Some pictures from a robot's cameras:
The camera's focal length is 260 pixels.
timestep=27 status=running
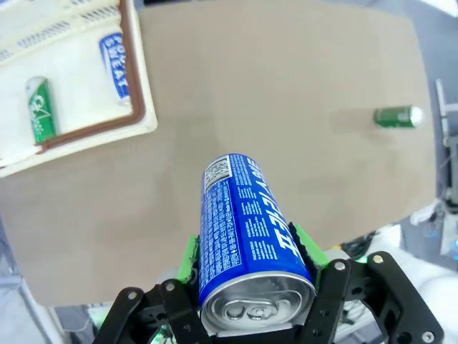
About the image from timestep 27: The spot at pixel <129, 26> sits 26.0 cm from the camera.
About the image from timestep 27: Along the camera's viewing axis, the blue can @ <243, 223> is 12.2 cm out.
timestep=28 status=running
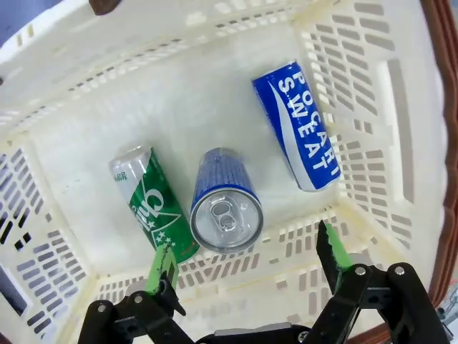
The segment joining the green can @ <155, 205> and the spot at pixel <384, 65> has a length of 23.9 cm.
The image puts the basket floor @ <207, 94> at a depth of 27.4 cm.
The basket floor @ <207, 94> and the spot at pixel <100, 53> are 14.5 cm apart.
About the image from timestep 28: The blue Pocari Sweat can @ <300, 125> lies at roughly 23.9 cm from the camera.
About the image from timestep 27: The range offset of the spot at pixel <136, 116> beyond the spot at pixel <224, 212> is 14.5 cm.
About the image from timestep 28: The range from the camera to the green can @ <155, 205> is 25.9 cm.
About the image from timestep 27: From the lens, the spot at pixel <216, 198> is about 14.9 cm away.
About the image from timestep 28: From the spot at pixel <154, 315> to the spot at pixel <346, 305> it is 6.8 cm.
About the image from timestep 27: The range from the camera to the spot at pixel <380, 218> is 61.2 cm.
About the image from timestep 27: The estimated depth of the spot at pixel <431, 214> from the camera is 185.5 cm.
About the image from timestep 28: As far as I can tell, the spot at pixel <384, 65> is 13.9 cm from the camera.
